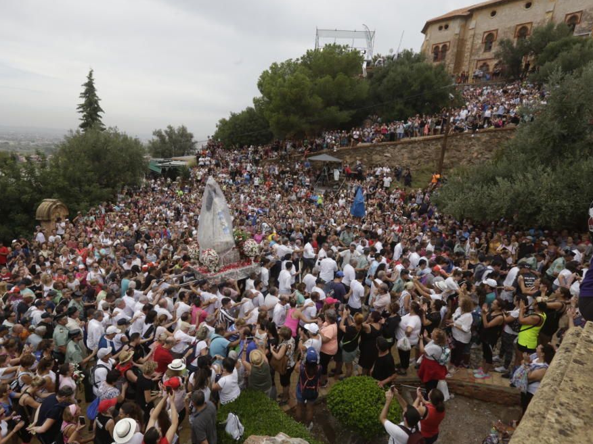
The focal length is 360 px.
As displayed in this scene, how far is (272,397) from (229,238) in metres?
5.75

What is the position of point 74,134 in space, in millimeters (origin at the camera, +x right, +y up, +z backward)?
(-17787, 7052, -27872)

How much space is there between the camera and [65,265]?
11136mm

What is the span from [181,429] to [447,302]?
581cm

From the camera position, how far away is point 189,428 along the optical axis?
5.90 meters

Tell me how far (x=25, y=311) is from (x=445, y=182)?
61.1 feet

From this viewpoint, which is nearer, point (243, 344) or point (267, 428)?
point (267, 428)

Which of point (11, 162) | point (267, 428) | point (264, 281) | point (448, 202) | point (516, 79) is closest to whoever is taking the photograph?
point (267, 428)

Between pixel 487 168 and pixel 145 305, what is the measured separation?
15.5 meters

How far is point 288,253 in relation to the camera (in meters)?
11.0

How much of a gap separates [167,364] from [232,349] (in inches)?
42.6

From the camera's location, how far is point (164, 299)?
7310mm

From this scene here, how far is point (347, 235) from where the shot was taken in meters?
12.6

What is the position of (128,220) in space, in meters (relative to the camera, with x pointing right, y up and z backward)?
(-8.38, 0.07, -17.45)

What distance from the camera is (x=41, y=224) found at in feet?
59.6

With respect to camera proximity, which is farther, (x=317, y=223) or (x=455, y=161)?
(x=455, y=161)

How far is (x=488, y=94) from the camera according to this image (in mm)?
30071

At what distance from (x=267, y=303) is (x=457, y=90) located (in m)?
31.3

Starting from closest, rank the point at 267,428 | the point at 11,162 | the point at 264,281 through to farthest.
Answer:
the point at 267,428
the point at 264,281
the point at 11,162

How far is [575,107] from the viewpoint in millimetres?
13374

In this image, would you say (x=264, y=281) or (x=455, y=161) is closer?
(x=264, y=281)

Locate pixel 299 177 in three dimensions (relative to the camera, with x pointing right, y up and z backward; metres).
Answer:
(0.19, 3.16, -25.20)

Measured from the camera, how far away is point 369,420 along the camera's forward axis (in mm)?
5056
